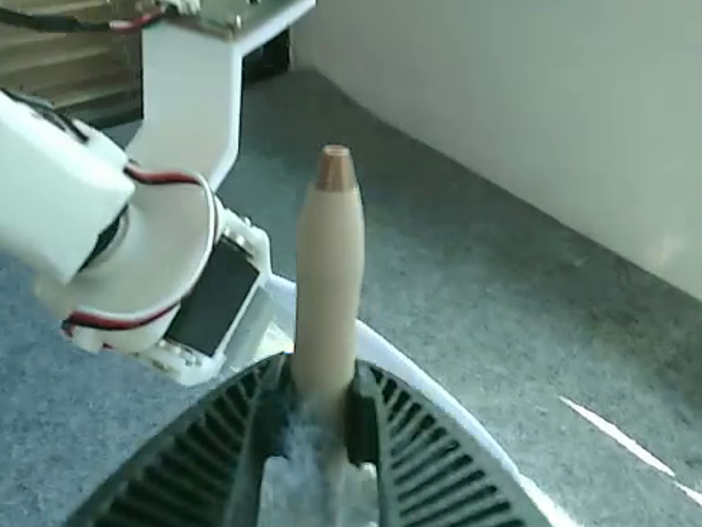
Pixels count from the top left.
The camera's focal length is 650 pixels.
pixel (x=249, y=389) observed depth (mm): 117
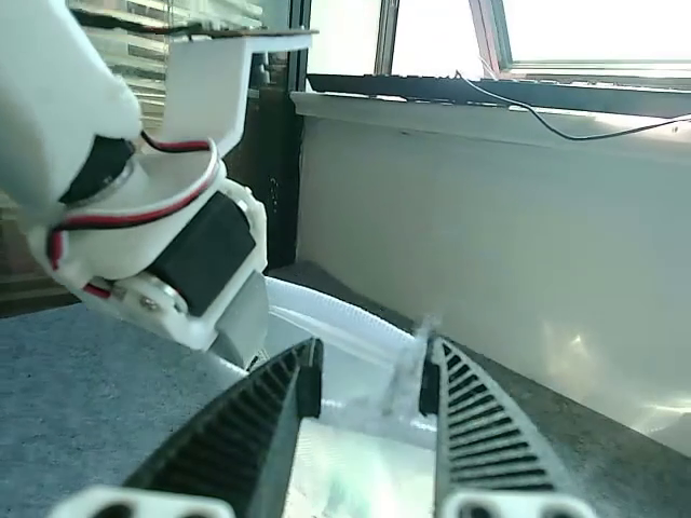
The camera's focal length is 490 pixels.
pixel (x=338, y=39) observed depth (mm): 745
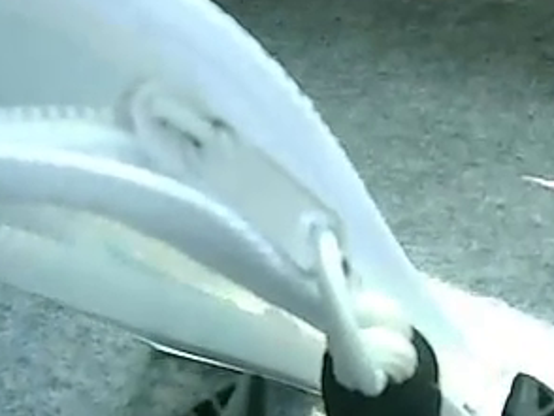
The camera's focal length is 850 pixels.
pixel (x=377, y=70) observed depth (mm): 419
